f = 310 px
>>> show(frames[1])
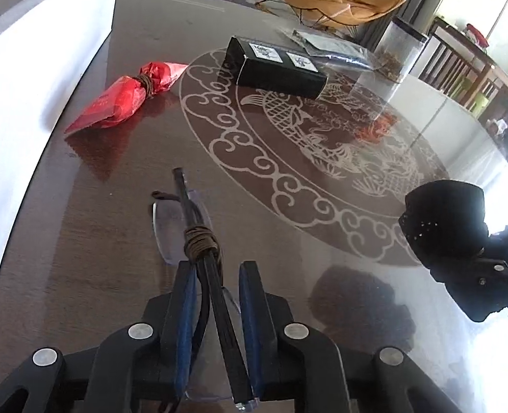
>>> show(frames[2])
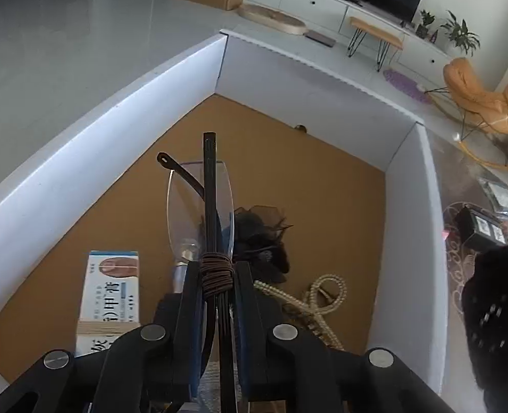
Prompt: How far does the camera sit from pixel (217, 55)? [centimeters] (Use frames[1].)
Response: 33.9 cm.

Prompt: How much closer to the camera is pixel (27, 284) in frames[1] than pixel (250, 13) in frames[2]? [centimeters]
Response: 222.8 cm.

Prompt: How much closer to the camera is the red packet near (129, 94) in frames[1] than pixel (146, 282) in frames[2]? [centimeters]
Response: 3.8 cm.

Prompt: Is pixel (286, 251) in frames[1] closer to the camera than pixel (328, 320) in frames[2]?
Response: Yes.

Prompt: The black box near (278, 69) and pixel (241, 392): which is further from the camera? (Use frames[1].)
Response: The black box near (278, 69).

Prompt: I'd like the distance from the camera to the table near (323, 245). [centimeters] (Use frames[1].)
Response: 21.7 cm.

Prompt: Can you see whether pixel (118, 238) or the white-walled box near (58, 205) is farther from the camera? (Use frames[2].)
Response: Pixel (118, 238).

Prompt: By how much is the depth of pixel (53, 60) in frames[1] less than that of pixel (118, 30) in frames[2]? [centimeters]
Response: 163.5 cm.

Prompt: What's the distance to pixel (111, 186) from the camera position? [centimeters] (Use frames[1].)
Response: 18.0 cm.

